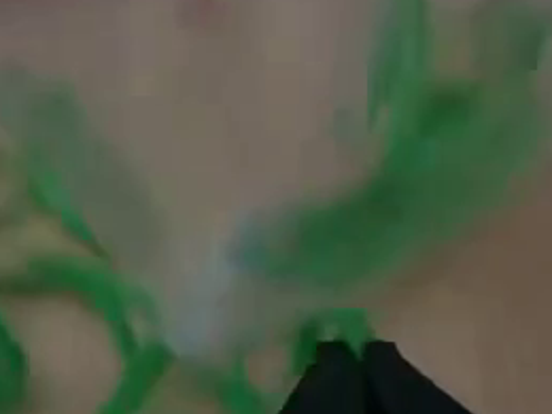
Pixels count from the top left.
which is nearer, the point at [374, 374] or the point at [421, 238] The point at [374, 374].
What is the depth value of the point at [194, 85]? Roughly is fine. 212 millimetres.
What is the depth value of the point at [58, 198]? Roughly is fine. 192 millimetres.
